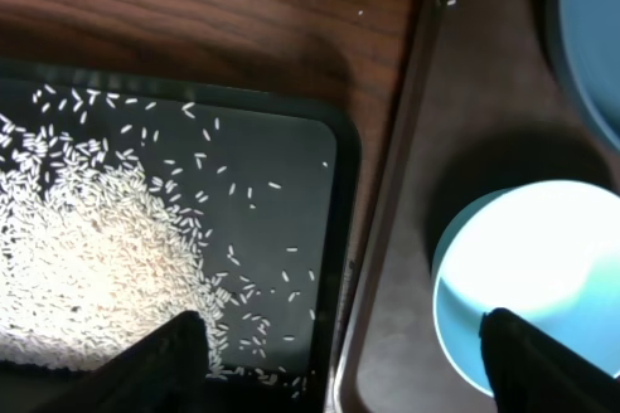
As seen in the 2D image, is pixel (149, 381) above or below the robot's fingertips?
below
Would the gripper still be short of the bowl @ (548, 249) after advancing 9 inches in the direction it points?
no
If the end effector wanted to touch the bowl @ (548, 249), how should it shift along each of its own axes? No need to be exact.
right by 5 inches, down by 3 inches, forward by 5 inches
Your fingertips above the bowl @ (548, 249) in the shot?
no
